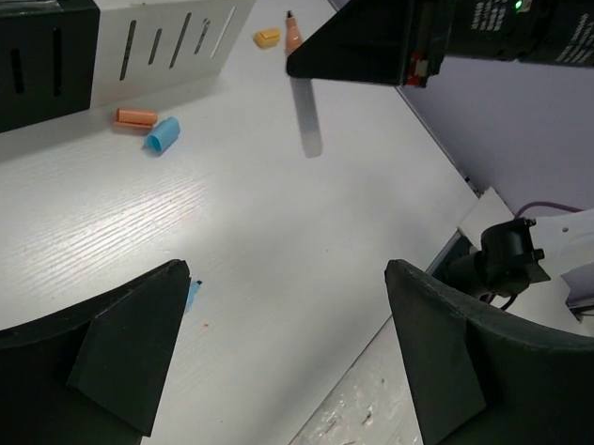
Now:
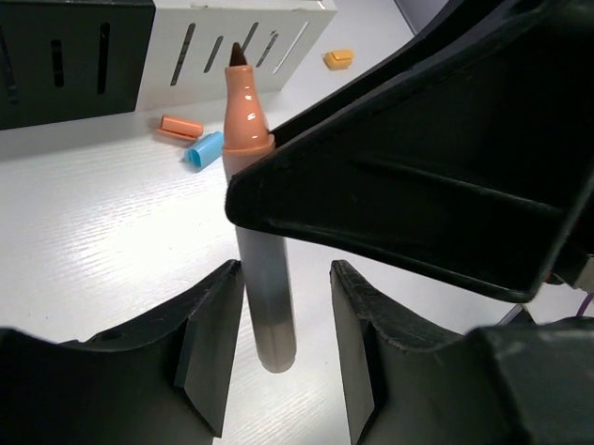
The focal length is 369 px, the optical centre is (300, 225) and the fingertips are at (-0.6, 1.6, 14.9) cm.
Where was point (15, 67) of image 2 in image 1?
out of view
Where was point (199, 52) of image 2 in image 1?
[142, 45]
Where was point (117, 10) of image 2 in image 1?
[65, 16]
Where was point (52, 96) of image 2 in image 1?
[13, 103]
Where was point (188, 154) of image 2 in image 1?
[148, 141]
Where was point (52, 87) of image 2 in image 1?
[13, 94]
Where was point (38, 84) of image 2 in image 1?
[0, 93]
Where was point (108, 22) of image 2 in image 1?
[59, 27]
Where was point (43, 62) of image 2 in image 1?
[4, 71]
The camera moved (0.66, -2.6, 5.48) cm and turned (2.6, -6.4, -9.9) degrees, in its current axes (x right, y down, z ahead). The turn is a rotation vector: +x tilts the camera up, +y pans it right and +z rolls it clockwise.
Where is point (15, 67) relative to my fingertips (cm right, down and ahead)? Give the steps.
Same point in image 1: out of view, so can't triangulate
Depth: about 24.7 cm
Right of the camera: about -19.3 cm
Down from the camera: about -10.8 cm
Offset = (right, down, depth) - fingertips = (-19.3, -10.8, 24.7) - (-0.6, 1.6, 14.9) = (-18.7, -12.4, 9.8) cm
Between the fingers? no
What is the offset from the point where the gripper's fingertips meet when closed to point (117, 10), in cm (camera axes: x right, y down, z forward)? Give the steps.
Same point in image 1: (65, 16)
Lens distortion: small
Corrected for the turn = (65, 16) rotated by (-2.6, 6.4, 9.9) degrees = (158, 18)
Shift in x = 158 - 117 = 41 px
Pixels from centre = 158 - 300 = -142 px
Depth = (focal length * move right - pixels from centre * move ahead) / shift = (369 * 0.66 - (-142) * 5.48) / 41 = (243.54 - (-778.16)) / 41 = 1021.7 / 41 = 24.9 cm
Right of the camera: about -12.6 cm
Down from the camera: about -14.7 cm
Offset = (right, down, depth) - fingertips = (-12.6, -14.7, 24.9) - (-0.6, 1.6, 14.9) = (-12.0, -16.3, 10.0) cm
Between the fingers? no
